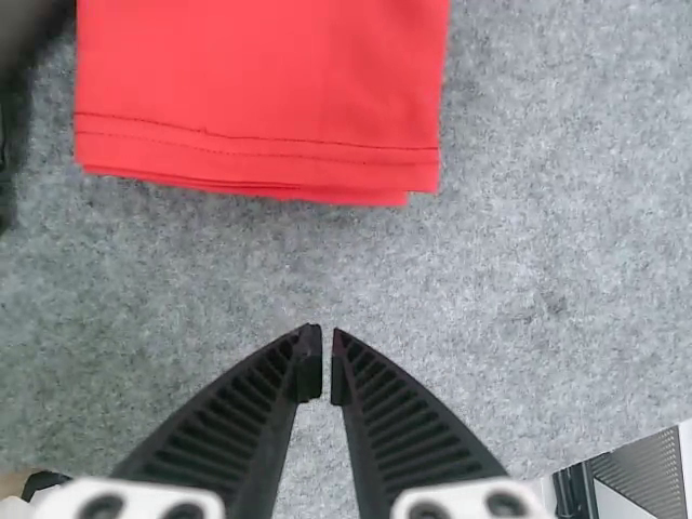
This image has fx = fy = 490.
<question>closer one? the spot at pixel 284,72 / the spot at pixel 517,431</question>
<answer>Looks like the spot at pixel 284,72.</answer>
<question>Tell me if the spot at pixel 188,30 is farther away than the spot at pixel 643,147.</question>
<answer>Nope</answer>
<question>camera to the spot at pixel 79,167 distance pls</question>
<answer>19.7 centimetres, roughly.</answer>
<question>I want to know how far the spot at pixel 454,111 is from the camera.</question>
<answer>Roughly 24.3 centimetres.</answer>
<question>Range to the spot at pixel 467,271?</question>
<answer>25.8 centimetres, roughly.</answer>
